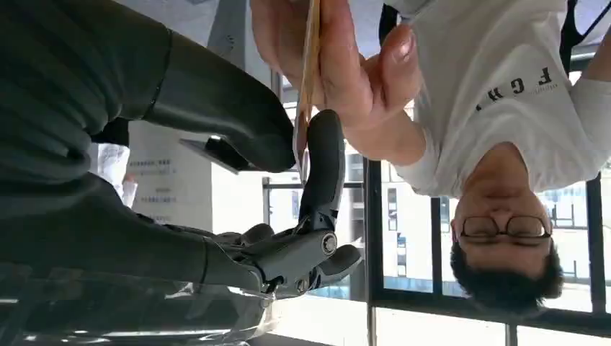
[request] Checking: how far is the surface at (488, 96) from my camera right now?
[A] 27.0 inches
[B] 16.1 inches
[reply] A
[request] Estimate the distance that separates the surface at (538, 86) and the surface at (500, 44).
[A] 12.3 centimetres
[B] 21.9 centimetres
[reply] A
